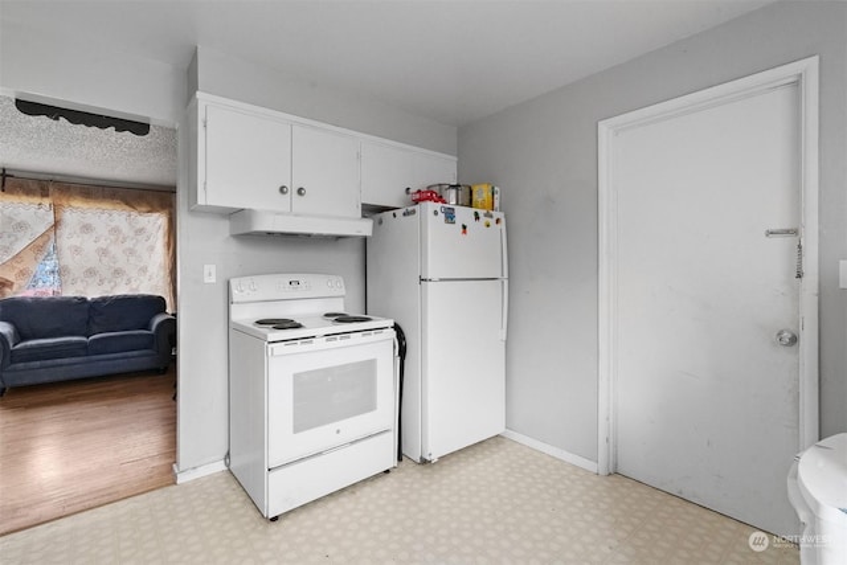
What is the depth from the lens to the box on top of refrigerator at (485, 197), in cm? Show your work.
Edges: (471, 197), (499, 197)
Actual size across the line of sight ≈ 20.0 cm
Apparent size = 499 - 471 = 28 px
Focal length ≈ 410 px
Distance from the camera = focal length × actual size / apparent size = 410 × 20.0 / 28 = 292.9 cm
